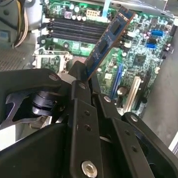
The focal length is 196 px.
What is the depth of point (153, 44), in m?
0.366
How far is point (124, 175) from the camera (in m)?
0.071
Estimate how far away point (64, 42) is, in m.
0.369
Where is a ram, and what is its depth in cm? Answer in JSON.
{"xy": [109, 37], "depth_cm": 13.6}
